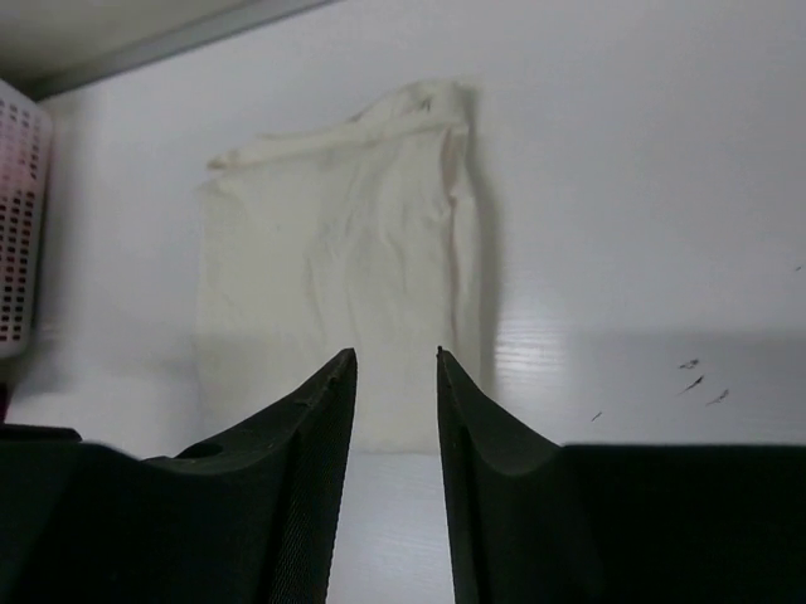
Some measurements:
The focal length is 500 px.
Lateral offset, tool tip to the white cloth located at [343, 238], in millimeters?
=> 44 left
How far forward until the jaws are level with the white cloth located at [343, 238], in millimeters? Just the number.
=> 168
